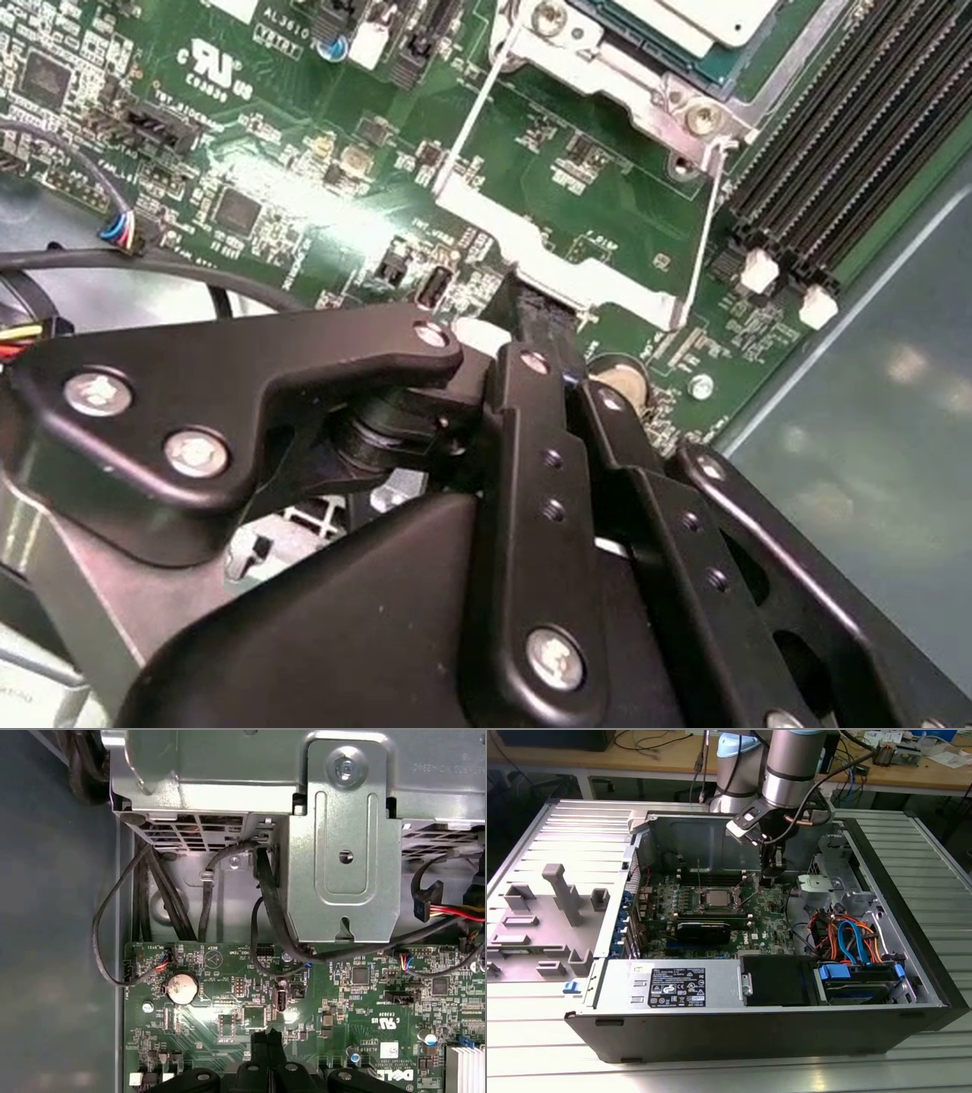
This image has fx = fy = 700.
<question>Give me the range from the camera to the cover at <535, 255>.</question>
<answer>200 mm</answer>
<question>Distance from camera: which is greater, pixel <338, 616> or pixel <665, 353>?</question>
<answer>Pixel <665, 353></answer>
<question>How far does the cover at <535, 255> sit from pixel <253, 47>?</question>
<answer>93 mm</answer>
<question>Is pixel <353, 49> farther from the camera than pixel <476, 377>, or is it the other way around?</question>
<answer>Pixel <353, 49></answer>
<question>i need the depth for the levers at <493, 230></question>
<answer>197 mm</answer>
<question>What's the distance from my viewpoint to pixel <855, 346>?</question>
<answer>195 mm</answer>
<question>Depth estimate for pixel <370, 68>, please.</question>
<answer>161 mm</answer>
